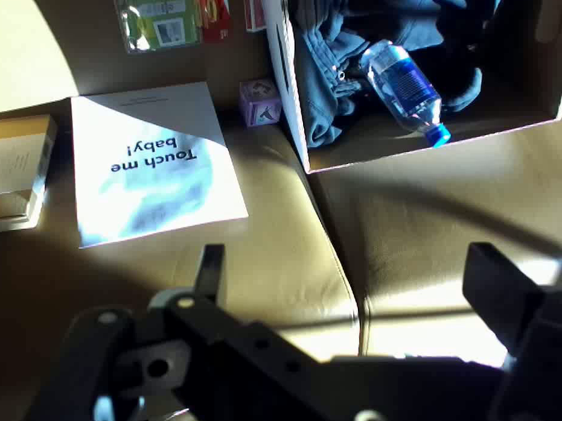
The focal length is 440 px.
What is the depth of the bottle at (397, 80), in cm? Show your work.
Actual size ≈ 18.5 cm
Opposite edges: (371, 45), (445, 143)
Apparent size = sqrt((445 - 371)^2 + (143 - 45)^2) = 123 px
Depth = focal length * actual size / apparent size = 440 * 18.5 / 123 = 66.2 cm
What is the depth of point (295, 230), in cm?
65.2
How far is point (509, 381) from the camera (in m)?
0.078
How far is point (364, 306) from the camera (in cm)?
60.9
